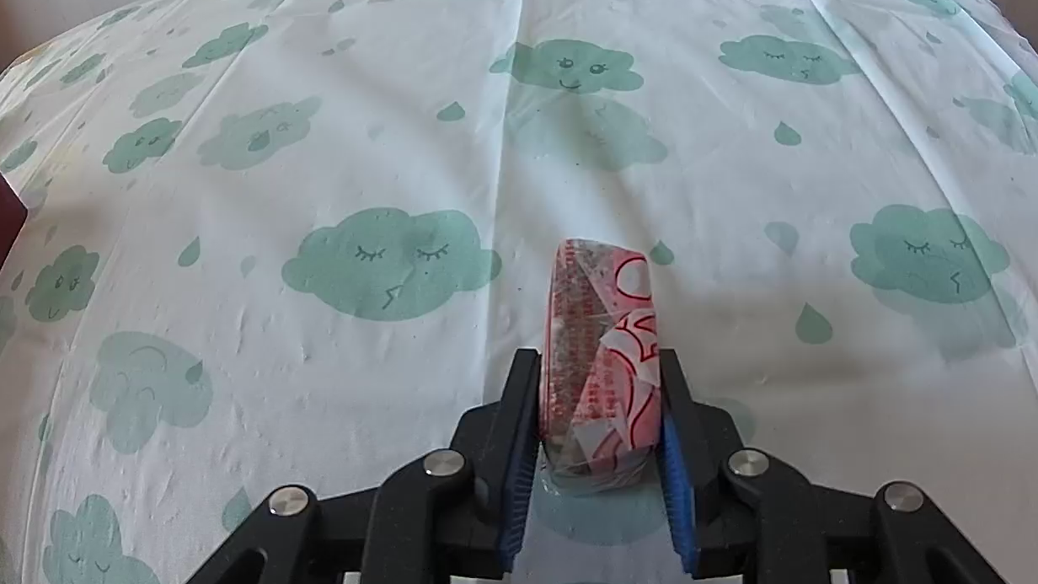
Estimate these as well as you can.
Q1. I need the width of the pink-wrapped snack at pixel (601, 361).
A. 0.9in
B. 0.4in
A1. A

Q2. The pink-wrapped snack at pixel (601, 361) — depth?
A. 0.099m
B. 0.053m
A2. A

